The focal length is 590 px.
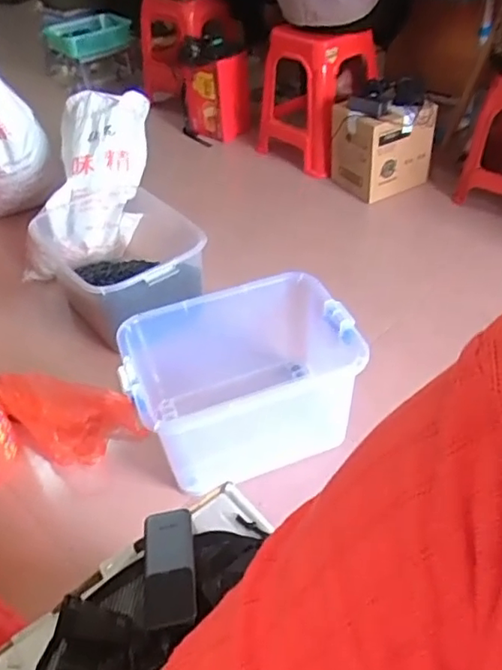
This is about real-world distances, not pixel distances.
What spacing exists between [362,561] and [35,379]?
4.249ft

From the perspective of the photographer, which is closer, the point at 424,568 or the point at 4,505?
the point at 424,568

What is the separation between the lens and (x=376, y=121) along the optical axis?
202.5 cm

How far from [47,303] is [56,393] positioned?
35.7 cm

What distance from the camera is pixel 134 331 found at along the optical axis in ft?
4.227

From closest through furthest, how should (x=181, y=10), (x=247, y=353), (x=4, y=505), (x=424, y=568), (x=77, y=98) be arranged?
(x=424, y=568)
(x=4, y=505)
(x=247, y=353)
(x=77, y=98)
(x=181, y=10)

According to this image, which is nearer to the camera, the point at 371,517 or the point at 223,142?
the point at 371,517

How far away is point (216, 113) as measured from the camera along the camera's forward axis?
8.148 feet

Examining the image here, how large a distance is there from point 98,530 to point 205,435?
31.6 centimetres

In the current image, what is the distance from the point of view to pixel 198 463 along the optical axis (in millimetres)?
1214

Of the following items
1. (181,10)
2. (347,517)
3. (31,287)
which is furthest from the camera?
(181,10)

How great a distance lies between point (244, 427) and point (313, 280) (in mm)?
389

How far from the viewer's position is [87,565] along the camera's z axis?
1.166 m

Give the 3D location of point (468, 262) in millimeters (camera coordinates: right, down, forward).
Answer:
(726, -242, 1941)

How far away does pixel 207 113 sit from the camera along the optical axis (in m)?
2.511

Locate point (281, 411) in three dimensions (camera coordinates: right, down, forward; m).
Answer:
(0.059, 0.149, 1.144)

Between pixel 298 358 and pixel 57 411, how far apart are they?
58.6 centimetres

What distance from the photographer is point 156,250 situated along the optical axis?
188.8 cm

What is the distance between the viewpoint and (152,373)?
55.03 inches

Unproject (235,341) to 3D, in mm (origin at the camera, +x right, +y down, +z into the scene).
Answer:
(-36, 15, 1417)

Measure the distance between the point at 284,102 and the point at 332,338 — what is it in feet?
5.276

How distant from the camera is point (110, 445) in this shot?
4.507 feet

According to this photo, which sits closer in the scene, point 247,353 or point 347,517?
point 347,517
